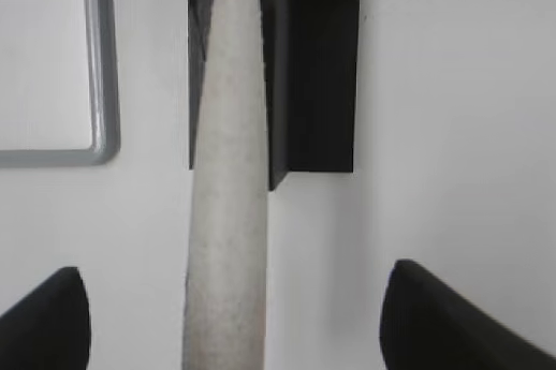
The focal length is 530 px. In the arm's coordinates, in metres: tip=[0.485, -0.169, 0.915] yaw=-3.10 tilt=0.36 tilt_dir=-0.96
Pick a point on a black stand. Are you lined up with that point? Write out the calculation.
Black stand: pixel (311, 65)
Spot straight below the gripper: (237, 307)
Error right in the image ≈ 0.010 m
Error up in the image ≈ 0.069 m
Image right, in the arm's axes = (cos(yaw), sin(yaw)) = (cos(-3.10), sin(-3.10)) = (-0.999, -0.042)
Image up, in the arm's axes = (-sin(yaw), cos(yaw)) = (0.042, -0.999)
Move = error right * image right + error up * image up = 0.010 * (-0.999, -0.042) + 0.069 * (0.042, -0.999) = (-0.007, -0.069) m
Target = tip + move = (0.485, -0.169) + (-0.007, -0.069) = (0.478, -0.238) m
Length of the move = sqrt((-0.007)^2 + (-0.069)^2) = 0.069 m
Lined up (within 0.02 m)? 0.069 >= 0.02, so no
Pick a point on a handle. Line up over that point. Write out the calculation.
Handle: pixel (223, 227)
Spot straight below the gripper: (237, 307)
Error right in the image ≈ -0.001 m
Error up in the image ≈ 0.020 m
Image right, in the arm's axes = (cos(yaw), sin(yaw)) = (cos(-3.10), sin(-3.10)) = (-0.999, -0.042)
Image up, in the arm's axes = (-sin(yaw), cos(yaw)) = (0.042, -0.999)
Move = error right * image right + error up * image up = -0.001 * (-0.999, -0.042) + 0.020 * (0.042, -0.999) = (0.002, -0.020) m
Target = tip + move = (0.485, -0.169) + (0.002, -0.020) = (0.487, -0.189) m
Length of the move = sqrt(0.002^2 + (-0.020)^2) = 0.02010 m
Lined up before the move (within 0.02 m)? 0.02010 >= 0.02, so no
